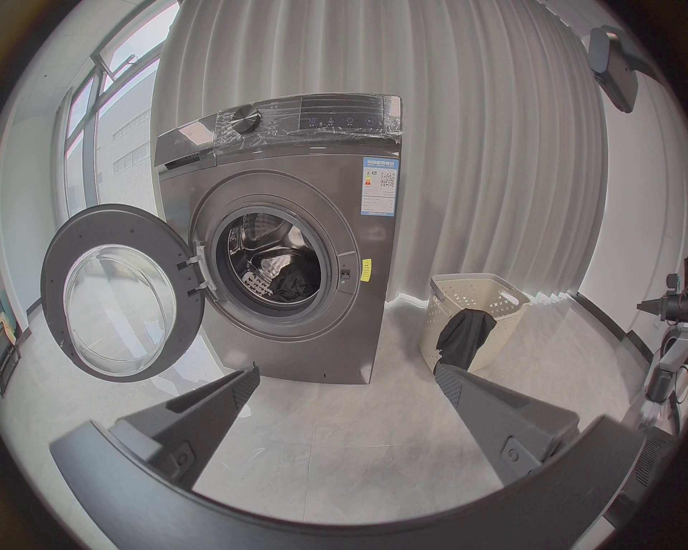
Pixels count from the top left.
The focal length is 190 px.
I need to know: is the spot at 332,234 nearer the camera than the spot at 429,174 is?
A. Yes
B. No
A

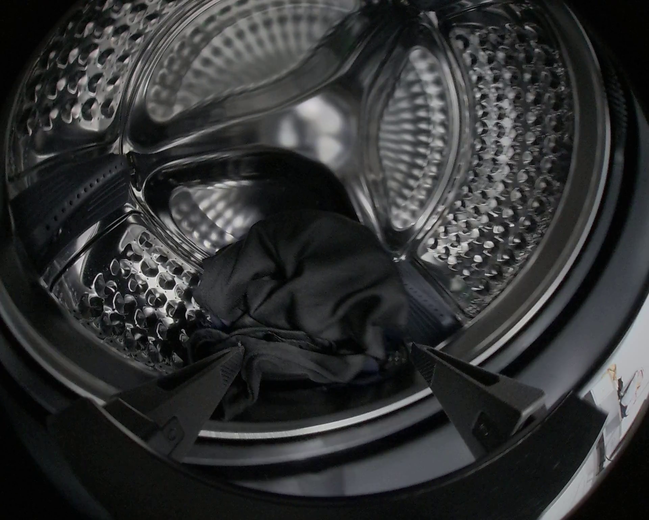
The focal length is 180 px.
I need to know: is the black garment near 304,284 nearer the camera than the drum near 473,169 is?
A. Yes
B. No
A

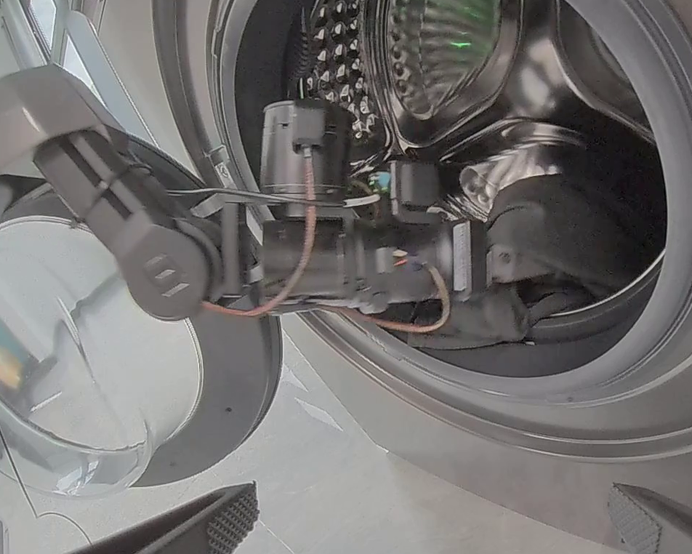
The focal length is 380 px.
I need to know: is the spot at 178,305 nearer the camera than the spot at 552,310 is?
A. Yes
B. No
A

